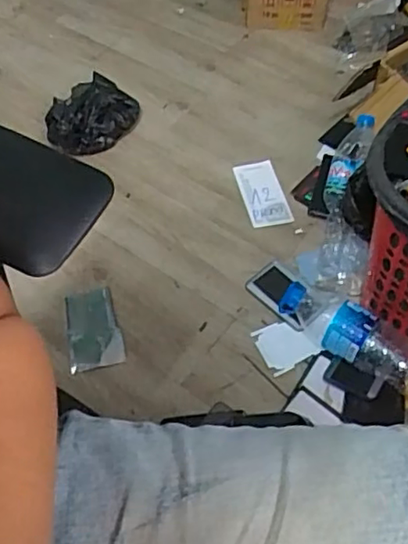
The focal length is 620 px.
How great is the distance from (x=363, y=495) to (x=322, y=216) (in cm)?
79.9

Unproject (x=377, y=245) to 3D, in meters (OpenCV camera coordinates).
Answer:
(0.277, -0.043, 0.982)

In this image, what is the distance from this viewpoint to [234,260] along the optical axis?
3.709ft

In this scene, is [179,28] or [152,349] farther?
[179,28]

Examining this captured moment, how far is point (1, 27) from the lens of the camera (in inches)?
60.82

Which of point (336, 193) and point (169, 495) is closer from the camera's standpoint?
point (169, 495)

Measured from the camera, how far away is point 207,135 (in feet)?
4.282

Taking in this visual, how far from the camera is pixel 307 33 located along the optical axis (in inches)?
58.44

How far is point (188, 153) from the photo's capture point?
1.286 meters

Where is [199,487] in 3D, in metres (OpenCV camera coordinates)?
(-0.003, 0.134, 0.401)

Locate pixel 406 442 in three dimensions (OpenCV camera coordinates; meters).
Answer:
(0.135, 0.113, 0.420)

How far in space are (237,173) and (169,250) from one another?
8.75 inches

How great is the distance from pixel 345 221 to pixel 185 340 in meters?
0.334

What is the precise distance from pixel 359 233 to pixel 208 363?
330 millimetres

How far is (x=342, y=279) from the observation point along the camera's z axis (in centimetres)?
105.4

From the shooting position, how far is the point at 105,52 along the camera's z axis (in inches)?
56.19

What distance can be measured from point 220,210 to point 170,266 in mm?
156

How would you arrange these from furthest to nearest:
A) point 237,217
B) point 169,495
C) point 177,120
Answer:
point 177,120 > point 237,217 > point 169,495

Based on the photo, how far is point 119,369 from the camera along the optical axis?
1.027 meters

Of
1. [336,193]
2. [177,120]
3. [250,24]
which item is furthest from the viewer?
[250,24]

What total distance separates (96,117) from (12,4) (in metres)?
0.609

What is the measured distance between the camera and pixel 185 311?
1.077 metres
